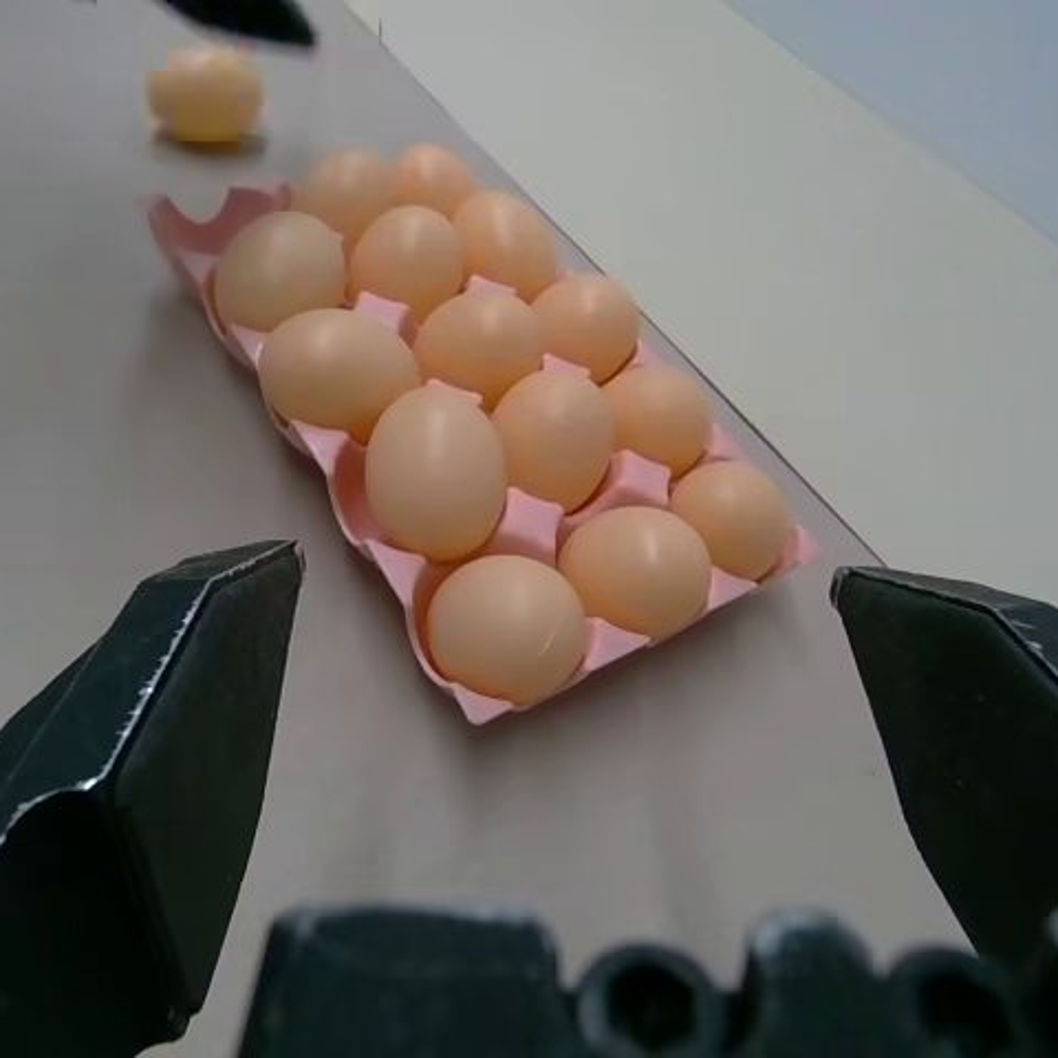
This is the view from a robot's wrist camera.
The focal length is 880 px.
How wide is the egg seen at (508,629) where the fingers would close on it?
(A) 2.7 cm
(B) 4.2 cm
(B)
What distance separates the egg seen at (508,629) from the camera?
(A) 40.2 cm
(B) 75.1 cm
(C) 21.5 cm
(C)
